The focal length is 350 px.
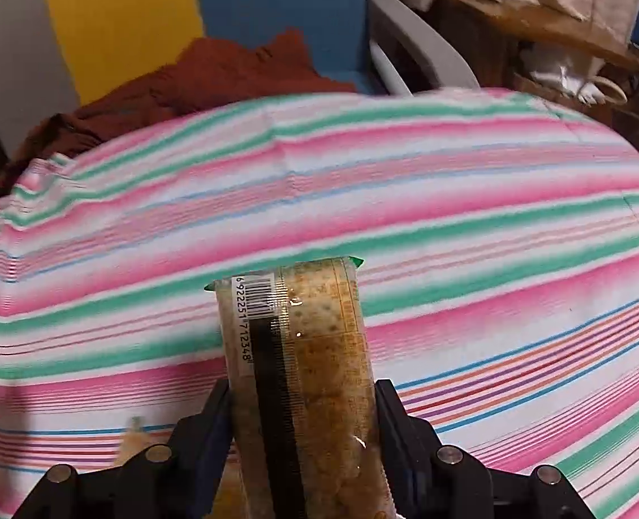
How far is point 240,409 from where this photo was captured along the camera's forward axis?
9.7cm

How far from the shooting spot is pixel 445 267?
0.23 m

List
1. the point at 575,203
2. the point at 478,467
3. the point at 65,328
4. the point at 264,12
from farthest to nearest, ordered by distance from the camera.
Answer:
1. the point at 264,12
2. the point at 575,203
3. the point at 65,328
4. the point at 478,467

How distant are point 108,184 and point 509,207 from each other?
1.239 ft

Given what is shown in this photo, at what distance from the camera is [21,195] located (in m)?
0.31

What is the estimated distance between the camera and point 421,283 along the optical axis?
8.89 inches

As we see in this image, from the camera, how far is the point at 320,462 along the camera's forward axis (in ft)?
0.29

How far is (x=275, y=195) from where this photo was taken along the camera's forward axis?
0.28 meters

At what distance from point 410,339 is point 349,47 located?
762 millimetres

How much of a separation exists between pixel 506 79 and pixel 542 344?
714 millimetres

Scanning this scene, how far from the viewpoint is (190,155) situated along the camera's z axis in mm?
312

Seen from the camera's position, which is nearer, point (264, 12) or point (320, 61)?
point (264, 12)

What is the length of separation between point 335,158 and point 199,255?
139mm

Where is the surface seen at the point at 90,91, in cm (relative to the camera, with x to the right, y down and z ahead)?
(-58.5, -45.9, 69.0)

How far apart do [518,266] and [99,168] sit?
16.25 inches

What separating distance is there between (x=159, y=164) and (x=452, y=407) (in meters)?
0.33

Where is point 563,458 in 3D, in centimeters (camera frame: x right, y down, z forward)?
(15.5, 11.7, 15.0)

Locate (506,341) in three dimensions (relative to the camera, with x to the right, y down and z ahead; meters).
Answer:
(0.122, 0.050, 0.199)

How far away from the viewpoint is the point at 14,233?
10.97 inches

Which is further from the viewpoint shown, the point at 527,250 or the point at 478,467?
the point at 527,250

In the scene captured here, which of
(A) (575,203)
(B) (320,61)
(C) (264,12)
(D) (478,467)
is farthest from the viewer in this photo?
(B) (320,61)

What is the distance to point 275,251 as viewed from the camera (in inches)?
9.70

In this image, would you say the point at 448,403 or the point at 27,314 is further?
the point at 27,314
